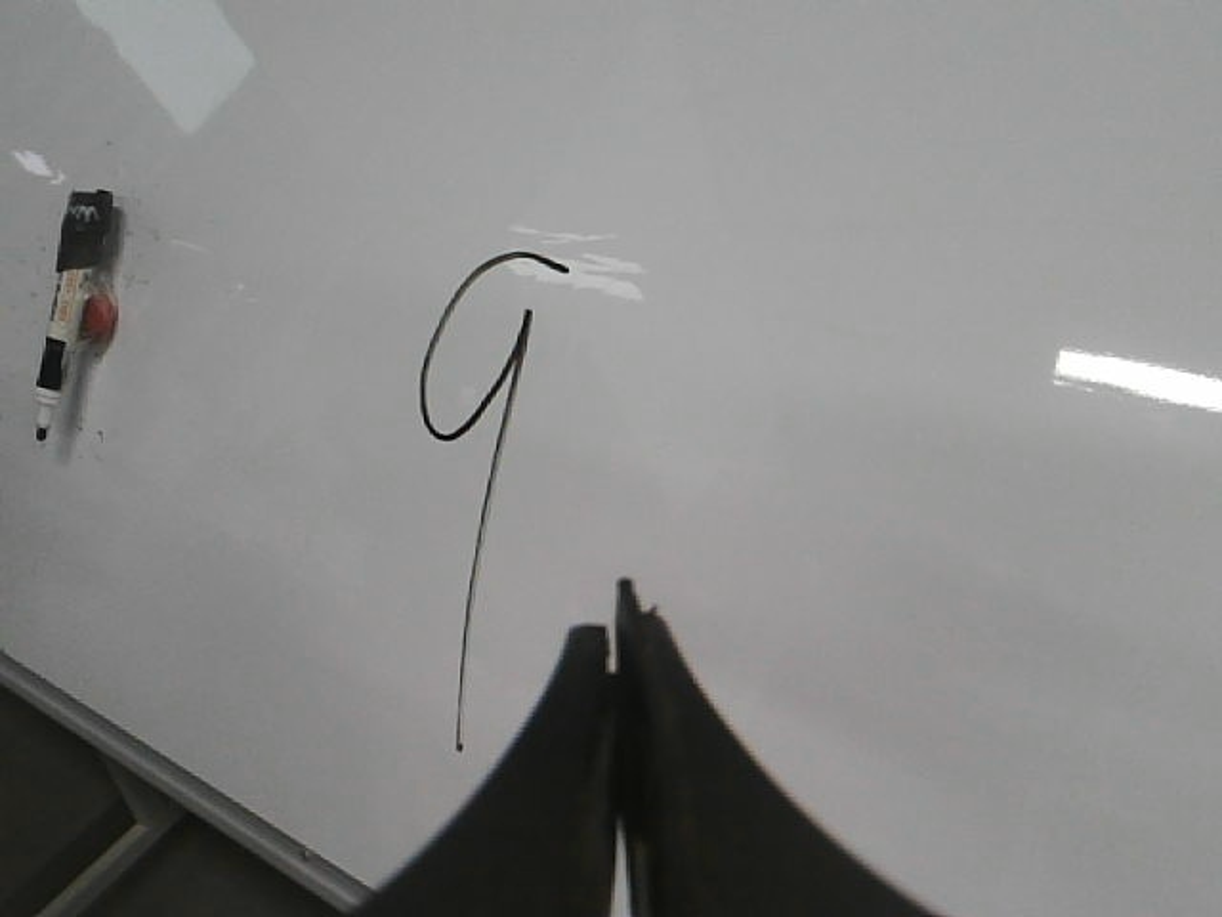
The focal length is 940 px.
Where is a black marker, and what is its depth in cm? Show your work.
Location: (90, 209)
Opposite edges: (36, 397), (96, 192)
Size in pixels = √((96 - 36)² + (397 - 192)²) = 214 px
Real size ≈ 12.1 cm
Distance = focal length · real size / size in pixels = 940 · 12.1 / 214 = 53.1 cm
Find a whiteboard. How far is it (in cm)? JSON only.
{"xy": [842, 224], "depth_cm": 34.2}
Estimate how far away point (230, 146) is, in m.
0.489
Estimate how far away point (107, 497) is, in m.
0.542
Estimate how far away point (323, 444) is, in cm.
46.5
